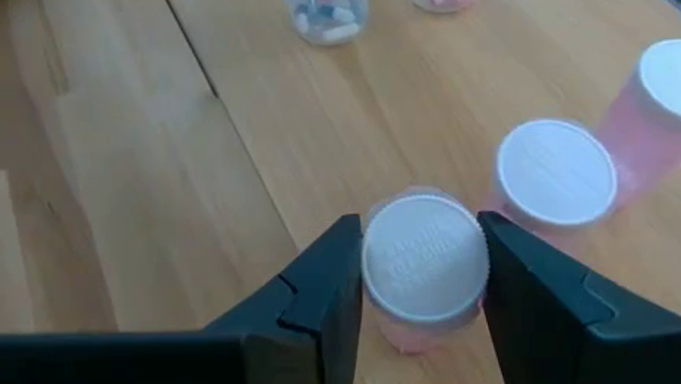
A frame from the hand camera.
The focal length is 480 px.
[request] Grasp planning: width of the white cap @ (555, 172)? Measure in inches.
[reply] 1.0 inches
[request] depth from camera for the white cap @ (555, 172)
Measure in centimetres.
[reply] 10.4 centimetres
